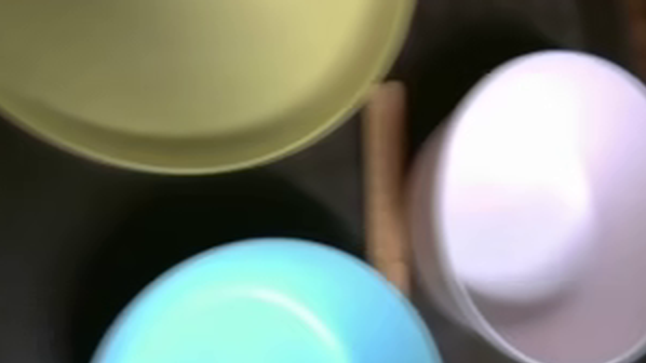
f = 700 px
From where the picture was taken, point (279,29) is about 28 centimeters away.
Point (46,286) lies at a distance from point (575,135) of about 22 centimeters.
As the crow flies, point (33,262) to point (443,85) is 18 centimeters.
Point (443,85) is at a depth of 30 centimeters.
